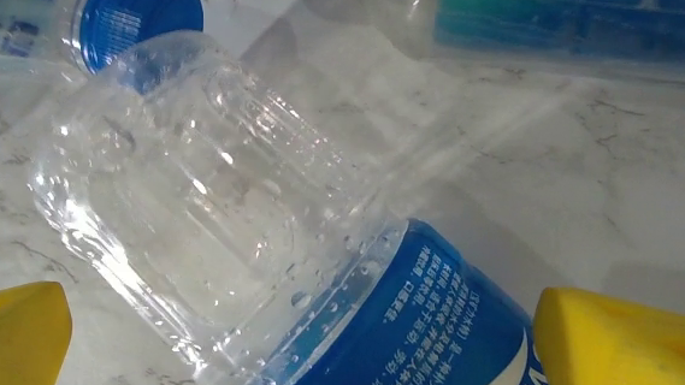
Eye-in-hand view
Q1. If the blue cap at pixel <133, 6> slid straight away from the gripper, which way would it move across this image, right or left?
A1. left

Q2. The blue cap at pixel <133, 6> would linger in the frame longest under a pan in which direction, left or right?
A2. left

